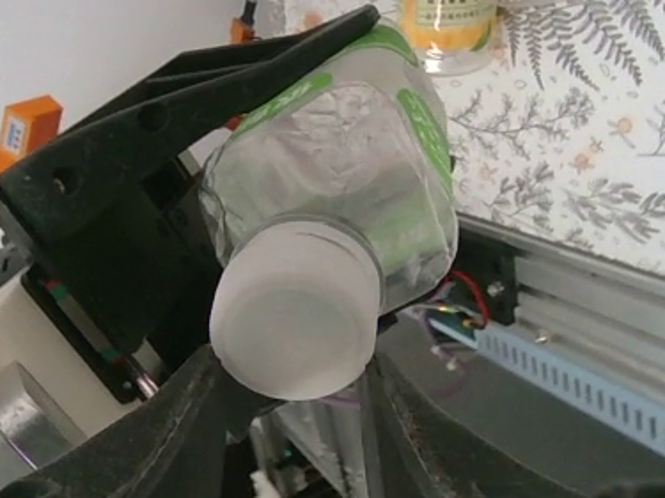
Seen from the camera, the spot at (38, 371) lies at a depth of 7 in.
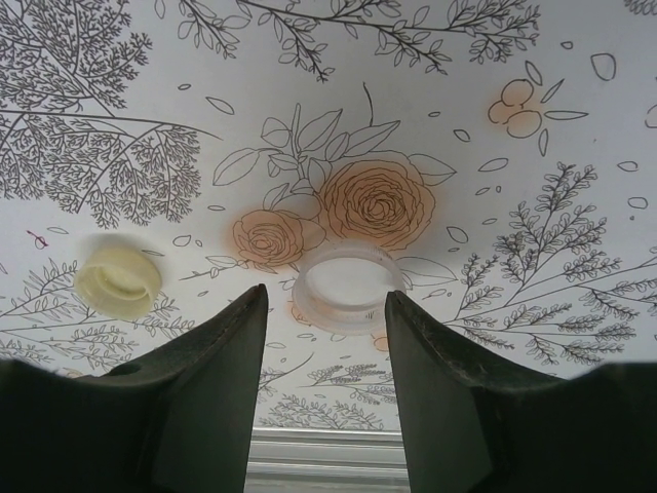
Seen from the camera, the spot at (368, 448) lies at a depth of 10 in.
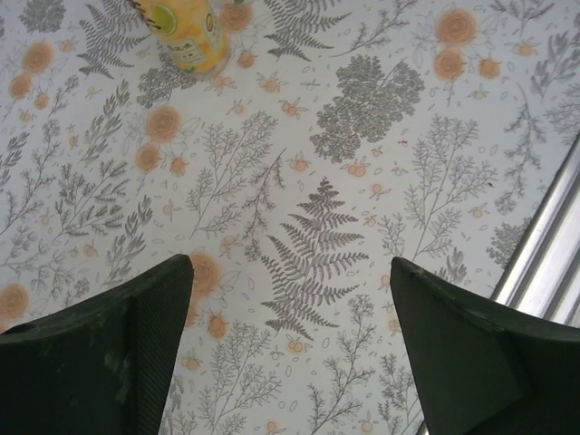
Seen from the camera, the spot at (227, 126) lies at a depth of 15 in.
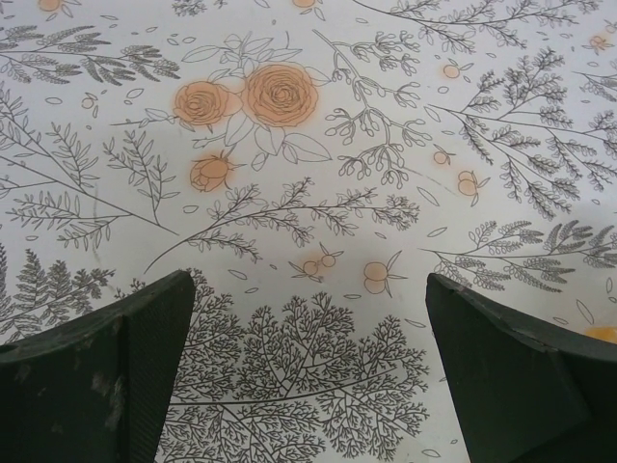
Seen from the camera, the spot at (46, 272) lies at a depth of 7 in.
